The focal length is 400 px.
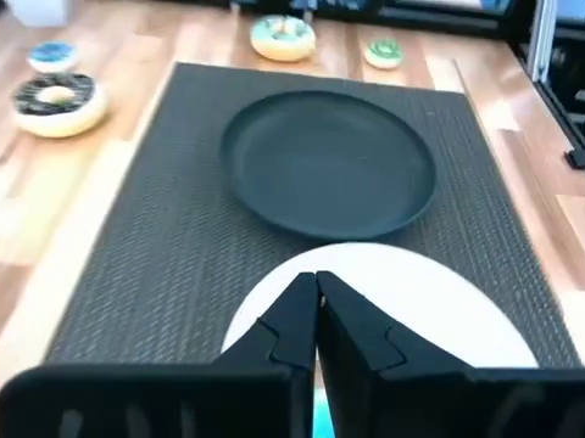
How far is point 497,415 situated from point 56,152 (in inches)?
16.06

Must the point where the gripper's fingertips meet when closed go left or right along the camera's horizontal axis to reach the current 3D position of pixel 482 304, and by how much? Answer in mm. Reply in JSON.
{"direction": "right", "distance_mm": 123}

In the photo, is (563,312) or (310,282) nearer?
(310,282)

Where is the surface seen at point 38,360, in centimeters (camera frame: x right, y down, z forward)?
(-15.8, 8.8, 23.7)

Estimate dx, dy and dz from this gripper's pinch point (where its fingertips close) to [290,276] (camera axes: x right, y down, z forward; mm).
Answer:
(-9, 20, 163)

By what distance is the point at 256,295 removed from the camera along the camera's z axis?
257 mm

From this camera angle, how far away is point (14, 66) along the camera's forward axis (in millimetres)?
442

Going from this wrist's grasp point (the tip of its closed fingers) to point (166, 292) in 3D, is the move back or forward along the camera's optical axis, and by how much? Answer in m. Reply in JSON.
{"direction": "forward", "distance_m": 0.167}

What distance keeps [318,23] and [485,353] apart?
51.2cm

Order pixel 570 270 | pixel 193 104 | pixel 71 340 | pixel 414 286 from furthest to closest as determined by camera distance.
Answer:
1. pixel 193 104
2. pixel 570 270
3. pixel 414 286
4. pixel 71 340

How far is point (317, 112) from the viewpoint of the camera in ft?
1.356

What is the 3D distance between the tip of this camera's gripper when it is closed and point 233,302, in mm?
180

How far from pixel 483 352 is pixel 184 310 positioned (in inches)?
7.93

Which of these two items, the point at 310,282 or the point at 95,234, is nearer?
the point at 310,282

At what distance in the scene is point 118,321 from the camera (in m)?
0.260

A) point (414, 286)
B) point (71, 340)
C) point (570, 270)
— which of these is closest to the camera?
point (71, 340)

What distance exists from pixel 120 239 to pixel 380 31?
19.51 inches

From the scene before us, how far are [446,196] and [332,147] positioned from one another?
0.385 feet

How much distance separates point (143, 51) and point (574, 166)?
0.514m

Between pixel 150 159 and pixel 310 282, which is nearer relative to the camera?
pixel 310 282

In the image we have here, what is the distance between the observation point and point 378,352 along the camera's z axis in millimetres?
63

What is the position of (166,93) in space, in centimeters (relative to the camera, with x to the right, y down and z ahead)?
(-14.1, -14.1, 43.7)

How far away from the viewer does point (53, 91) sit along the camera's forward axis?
374 millimetres

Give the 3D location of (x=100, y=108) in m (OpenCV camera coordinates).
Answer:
(-0.188, -0.108, 0.382)

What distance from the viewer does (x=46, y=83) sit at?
0.378m

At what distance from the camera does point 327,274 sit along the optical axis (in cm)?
10.5

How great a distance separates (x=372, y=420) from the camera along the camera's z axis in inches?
2.39
